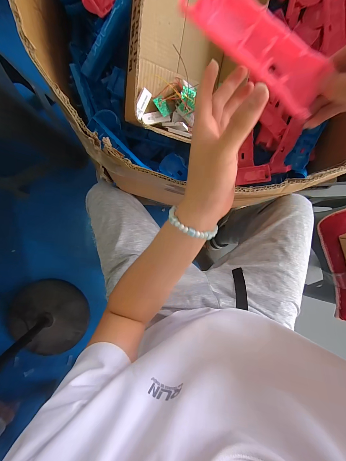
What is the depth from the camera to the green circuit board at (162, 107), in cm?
40.4
